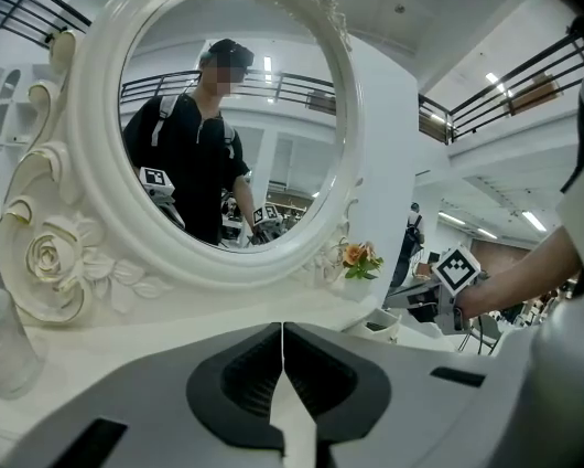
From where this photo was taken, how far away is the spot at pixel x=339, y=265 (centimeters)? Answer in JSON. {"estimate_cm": 40}
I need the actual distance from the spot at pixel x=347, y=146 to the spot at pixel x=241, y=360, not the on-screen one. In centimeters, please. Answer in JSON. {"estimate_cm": 48}
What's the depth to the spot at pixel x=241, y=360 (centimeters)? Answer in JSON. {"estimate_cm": 6}
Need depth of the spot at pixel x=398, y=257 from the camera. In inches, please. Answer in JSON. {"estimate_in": 31}
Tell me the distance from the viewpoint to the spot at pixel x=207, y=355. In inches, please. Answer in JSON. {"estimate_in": 2}
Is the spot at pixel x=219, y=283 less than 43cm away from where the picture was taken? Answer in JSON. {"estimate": true}
